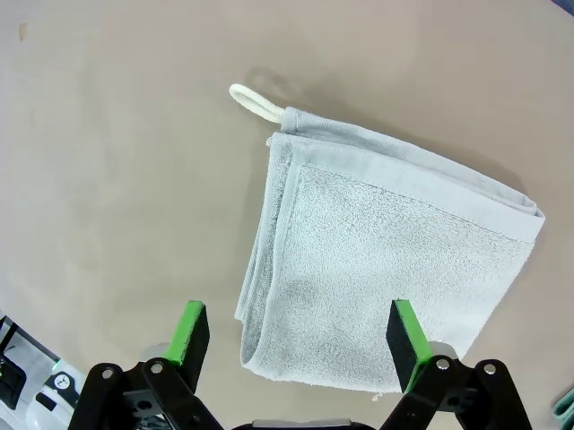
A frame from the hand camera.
The estimated depth of the point at x=502, y=204 from the camera is 16.0 cm.
The estimated depth of the point at x=93, y=50 from the camera is 20.0 cm.
The estimated depth of the point at x=166, y=256 from the camera is 26.2 cm.
The estimated depth of the point at x=52, y=267 from the camera is 31.9 cm.
The estimated depth of the point at x=22, y=194 from the camera is 28.5 cm.
The estimated depth of the point at x=149, y=312 from the camera is 29.9 cm.
